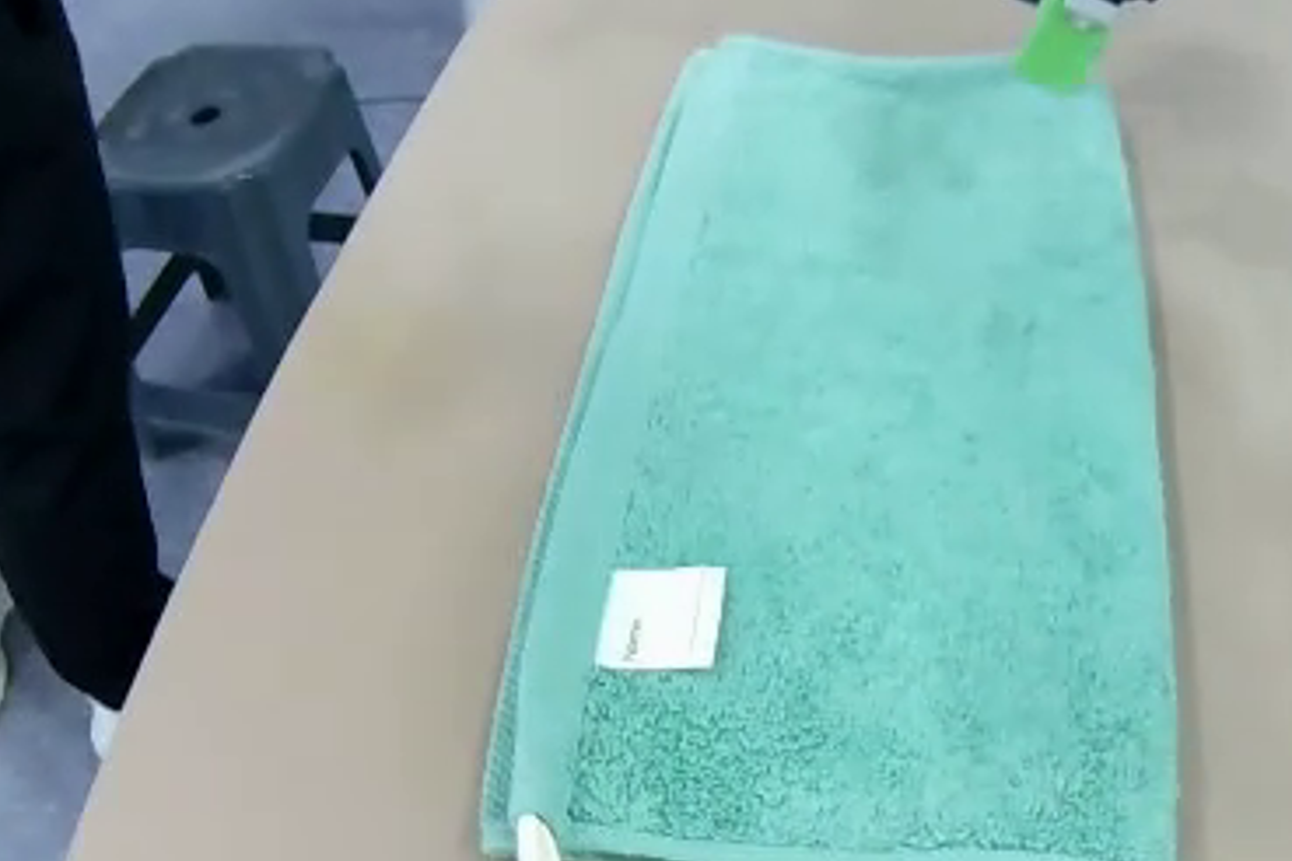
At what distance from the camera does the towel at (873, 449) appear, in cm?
36.7 centimeters or so.

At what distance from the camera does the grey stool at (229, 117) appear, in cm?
118.4 centimeters or so.

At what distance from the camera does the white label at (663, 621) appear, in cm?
32.9 centimeters or so.

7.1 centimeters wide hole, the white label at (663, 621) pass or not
Yes.

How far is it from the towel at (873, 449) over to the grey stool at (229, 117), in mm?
About 1120 millimeters, straight-line.

